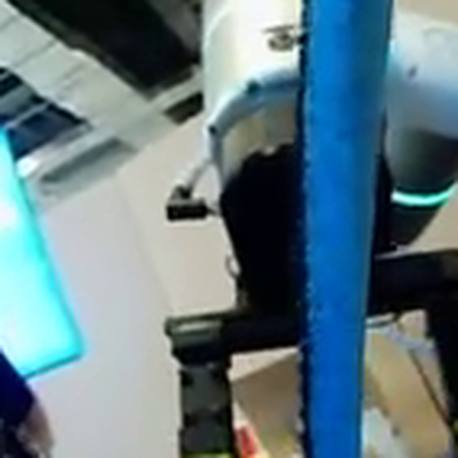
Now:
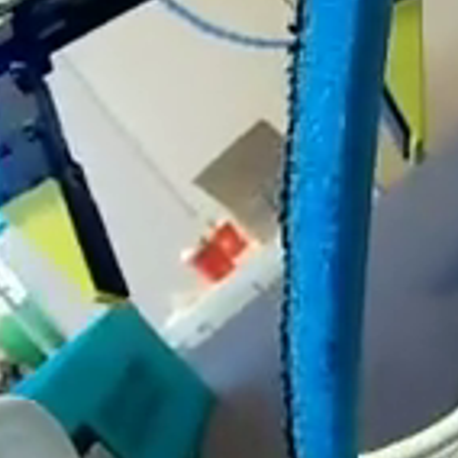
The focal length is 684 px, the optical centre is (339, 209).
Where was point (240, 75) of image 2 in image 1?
hidden
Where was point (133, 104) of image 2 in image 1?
[184, 280]
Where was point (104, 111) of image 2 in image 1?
[155, 276]
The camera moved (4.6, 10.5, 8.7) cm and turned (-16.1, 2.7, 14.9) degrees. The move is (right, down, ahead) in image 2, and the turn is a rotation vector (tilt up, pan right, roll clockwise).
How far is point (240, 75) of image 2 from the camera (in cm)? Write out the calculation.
Match in image 1: hidden, so can't triangulate
Estimated depth ≈ 223.9 cm
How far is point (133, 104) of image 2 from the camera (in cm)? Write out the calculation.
Match in image 1: (184, 280)
Lens distortion: too large to triangulate
Estimated depth ≈ 232.1 cm
